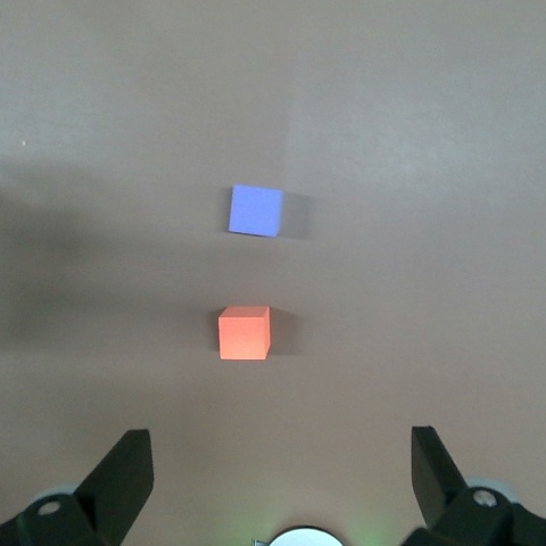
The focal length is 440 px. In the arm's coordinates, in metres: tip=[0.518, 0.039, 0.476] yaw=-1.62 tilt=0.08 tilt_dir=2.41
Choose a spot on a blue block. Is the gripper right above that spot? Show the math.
Blue block: at (256, 207)
Where the gripper would land: (318, 256)
Offset right in the image ≈ -0.078 m
Offset up in the image ≈ 0.071 m
Image right, in the arm's axes = (cos(yaw), sin(yaw)) = (cos(-1.62), sin(-1.62)) = (-0.049, -0.999)
Image up, in the arm's axes = (-sin(yaw), cos(yaw)) = (0.999, -0.049)
Move = offset right * image right + offset up * image up = -0.078 * (-0.049, -0.999) + 0.071 * (0.999, -0.049) = (0.075, 0.074) m
Target = tip + move = (0.518, 0.039) + (0.075, 0.074) = (0.593, 0.113) m
Length of the move = sqrt(0.075^2 + 0.074^2) = 0.105 m
Lined up (within 0.02 m)? 0.105 >= 0.02, so no
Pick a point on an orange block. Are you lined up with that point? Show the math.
Orange block: at (243, 327)
Where the gripper would land: (318, 256)
Offset right in the image ≈ -0.099 m
Offset up in the image ≈ -0.088 m
Image right, in the arm's axes = (cos(yaw), sin(yaw)) = (cos(-1.62), sin(-1.62)) = (-0.049, -0.999)
Image up, in the arm's axes = (-sin(yaw), cos(yaw)) = (0.999, -0.049)
Move = offset right * image right + offset up * image up = -0.099 * (-0.049, -0.999) + (-0.088) * (0.999, -0.049) = (-0.083, 0.103) m
Target = tip + move = (0.518, 0.039) + (-0.083, 0.103) = (0.435, 0.142) m
Length of the move = sqrt((-0.083)^2 + 0.103^2) = 0.132 m
Lined up (within 0.02 m)? 0.132 >= 0.02, so no
